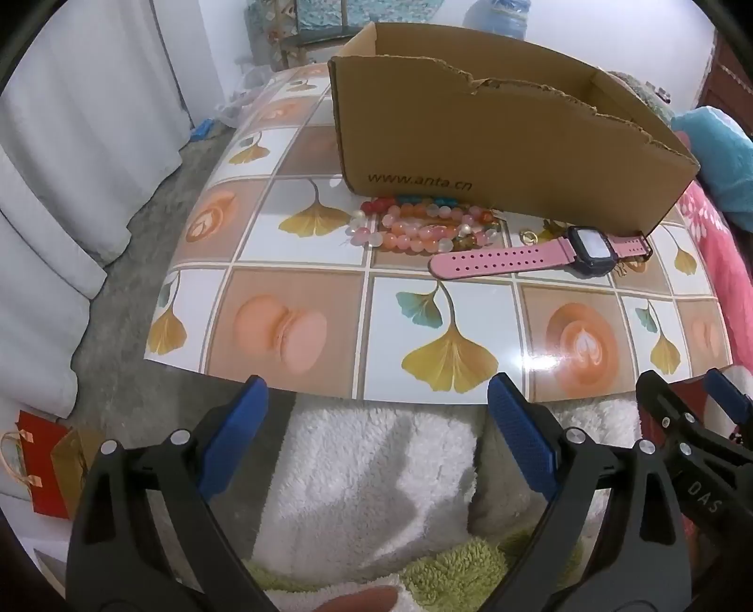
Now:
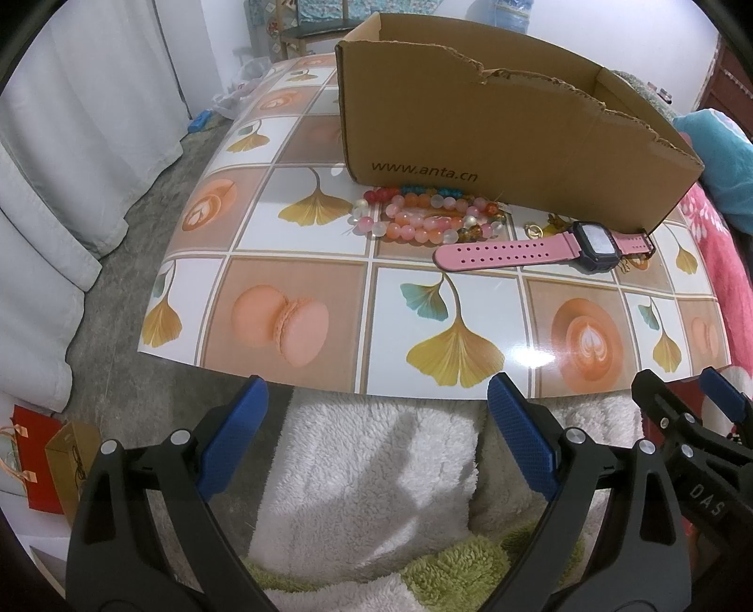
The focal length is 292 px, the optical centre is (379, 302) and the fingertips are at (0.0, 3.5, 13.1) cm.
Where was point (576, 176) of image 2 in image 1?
[571, 182]
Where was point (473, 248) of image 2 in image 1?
[467, 256]
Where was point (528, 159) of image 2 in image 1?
[521, 167]
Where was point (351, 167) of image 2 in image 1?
[348, 179]
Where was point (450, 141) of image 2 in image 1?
[443, 152]
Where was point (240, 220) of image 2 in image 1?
[242, 232]
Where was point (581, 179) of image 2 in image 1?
[576, 184]
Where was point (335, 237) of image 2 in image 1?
[333, 248]
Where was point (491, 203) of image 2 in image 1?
[486, 211]
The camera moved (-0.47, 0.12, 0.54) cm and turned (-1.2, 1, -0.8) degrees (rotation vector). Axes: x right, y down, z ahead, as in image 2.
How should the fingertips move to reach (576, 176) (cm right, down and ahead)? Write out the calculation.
Match in image 1: (571, 182)
Lens distortion: too large to triangulate
Estimated depth ≈ 15.7 cm
Right of the camera ≈ 13.9 cm
Down from the camera ≈ -8.9 cm
From the fingertips = (right, down, depth) - fingertips = (13.9, -8.9, 15.7) - (0.0, 3.5, 13.1) = (13.9, -12.4, 2.6) cm
Between the fingers? no
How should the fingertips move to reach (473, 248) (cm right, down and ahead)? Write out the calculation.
Match in image 1: (467, 256)
Lens distortion: small
Without the rotation = (467, 256) rotated by (1.2, -1, 0.8) degrees = (462, 251)
Shift in x = 462 - 473 = -11 px
Pixels from centre = 462 - 379 = 83 px
Depth = (focal length · move right - pixels from centre · move ahead) / shift = (292 · (-0.47) - 83 · 0.54) / (-11) = (-137.24 - 44.82) / (-11) = -182.06 / (-11) = 16.6 cm
Right of the camera ≈ 5.5 cm
Down from the camera ≈ -3.2 cm
From the fingertips = (right, down, depth) - fingertips = (5.5, -3.2, 16.6) - (0.0, 3.5, 13.1) = (5.5, -6.7, 3.5) cm
Between the fingers? no
